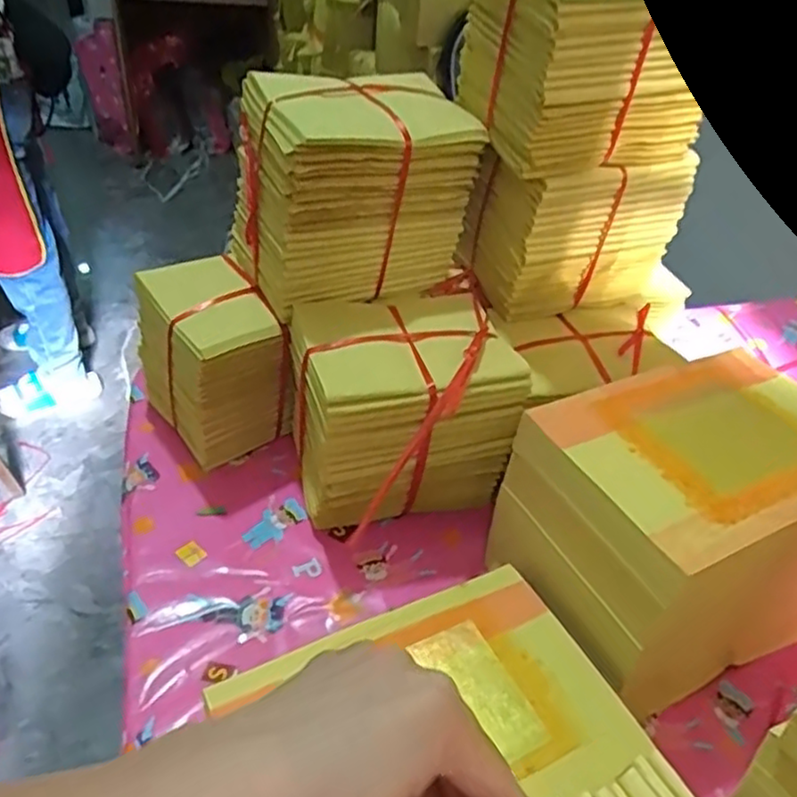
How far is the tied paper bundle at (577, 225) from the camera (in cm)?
61.4
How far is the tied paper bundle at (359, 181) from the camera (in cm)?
58.0
